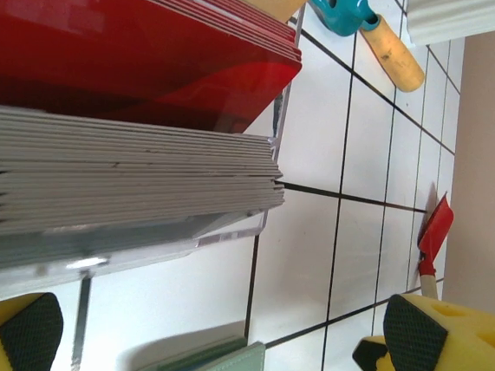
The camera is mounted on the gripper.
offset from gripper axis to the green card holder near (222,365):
right: 0.1 centimetres; down: 8.0 centimetres
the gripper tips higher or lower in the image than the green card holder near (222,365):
higher
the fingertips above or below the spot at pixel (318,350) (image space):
above
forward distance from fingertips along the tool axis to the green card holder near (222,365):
4.1 centimetres
